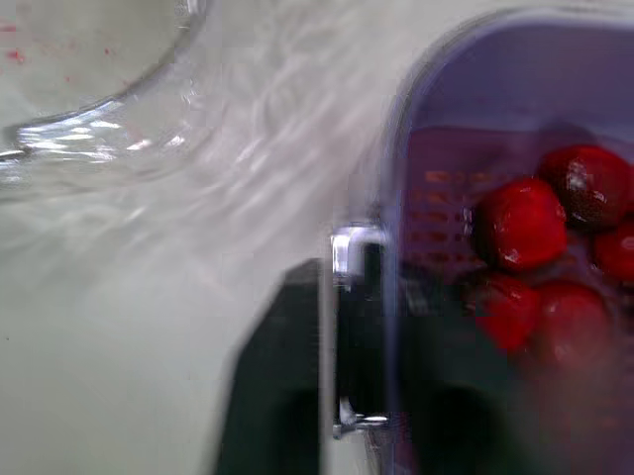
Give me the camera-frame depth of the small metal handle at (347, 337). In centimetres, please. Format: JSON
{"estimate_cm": 7.8}
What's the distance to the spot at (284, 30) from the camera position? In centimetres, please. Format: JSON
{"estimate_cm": 16.3}
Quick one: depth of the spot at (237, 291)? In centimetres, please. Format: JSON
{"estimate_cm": 16.3}
